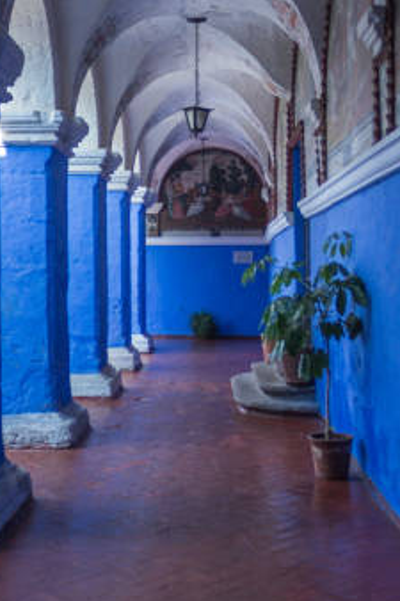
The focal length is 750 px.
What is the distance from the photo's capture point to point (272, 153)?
1330cm

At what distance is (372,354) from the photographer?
5233 mm

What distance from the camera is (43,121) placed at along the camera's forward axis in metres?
6.69

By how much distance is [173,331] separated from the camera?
20249 millimetres

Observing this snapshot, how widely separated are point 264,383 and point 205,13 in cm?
468

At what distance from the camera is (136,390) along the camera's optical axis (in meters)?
10.3

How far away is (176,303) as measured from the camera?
20.2 meters

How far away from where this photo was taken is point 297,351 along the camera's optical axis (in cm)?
575

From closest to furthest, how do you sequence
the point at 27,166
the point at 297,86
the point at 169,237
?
1. the point at 27,166
2. the point at 297,86
3. the point at 169,237

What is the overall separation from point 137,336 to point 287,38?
25.2 ft

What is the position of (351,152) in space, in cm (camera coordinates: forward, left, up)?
(609, -123, 121)

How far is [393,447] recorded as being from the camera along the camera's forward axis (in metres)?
4.65

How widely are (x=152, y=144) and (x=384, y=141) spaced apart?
1286cm

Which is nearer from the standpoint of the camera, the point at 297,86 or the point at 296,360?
the point at 296,360

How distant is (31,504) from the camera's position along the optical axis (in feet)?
16.6

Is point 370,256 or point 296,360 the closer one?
point 370,256

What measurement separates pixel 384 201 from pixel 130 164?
9.21m

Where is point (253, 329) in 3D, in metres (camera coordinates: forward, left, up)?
(19.98, -1.42, -0.78)

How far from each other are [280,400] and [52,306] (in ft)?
9.48

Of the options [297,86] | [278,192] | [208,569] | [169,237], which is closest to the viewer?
[208,569]

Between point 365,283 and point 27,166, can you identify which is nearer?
point 365,283

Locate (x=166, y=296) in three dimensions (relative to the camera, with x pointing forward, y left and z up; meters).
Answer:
(20.26, 0.91, 0.12)

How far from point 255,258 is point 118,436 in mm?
13454
